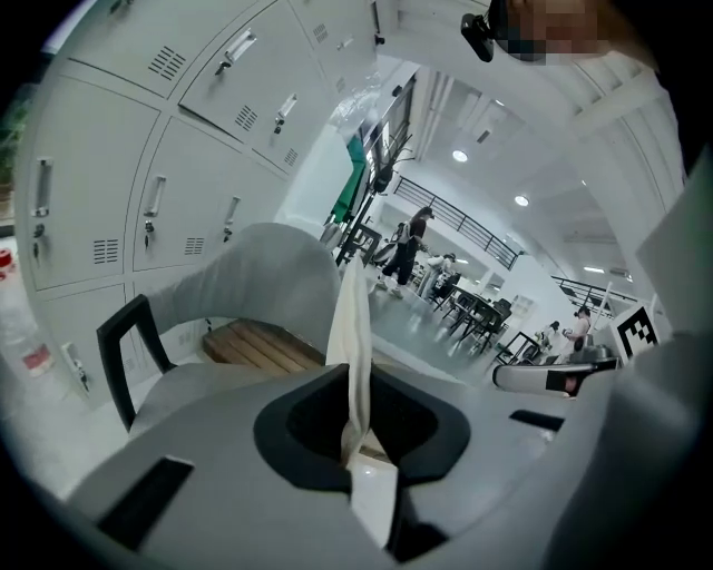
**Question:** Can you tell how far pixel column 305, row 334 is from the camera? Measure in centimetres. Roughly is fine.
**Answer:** 47 cm.

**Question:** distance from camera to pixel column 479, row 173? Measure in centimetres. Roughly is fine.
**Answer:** 426 cm.

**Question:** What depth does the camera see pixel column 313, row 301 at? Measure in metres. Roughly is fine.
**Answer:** 0.45 m.

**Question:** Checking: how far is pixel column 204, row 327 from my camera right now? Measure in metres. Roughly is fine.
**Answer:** 0.66 m.

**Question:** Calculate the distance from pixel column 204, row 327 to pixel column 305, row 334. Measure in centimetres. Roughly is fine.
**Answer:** 63 cm.

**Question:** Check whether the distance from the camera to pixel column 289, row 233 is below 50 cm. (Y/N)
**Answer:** Y.

